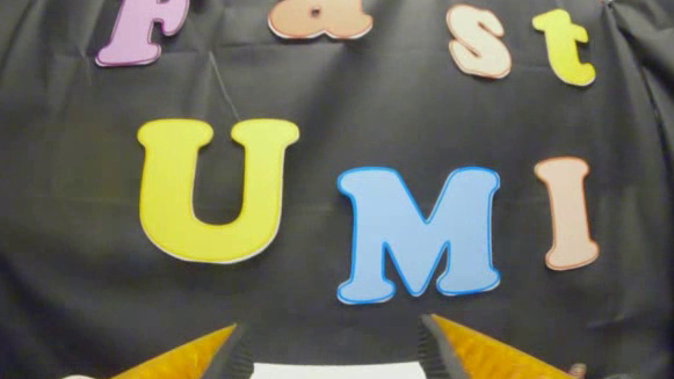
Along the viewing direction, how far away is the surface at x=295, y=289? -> about 0.694 metres
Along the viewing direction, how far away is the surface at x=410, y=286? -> about 0.714 metres
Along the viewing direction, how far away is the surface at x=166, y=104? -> about 0.737 metres
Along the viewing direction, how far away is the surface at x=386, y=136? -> about 0.777 metres
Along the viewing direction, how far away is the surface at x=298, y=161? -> about 0.746 metres
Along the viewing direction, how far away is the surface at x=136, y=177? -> about 0.686 metres
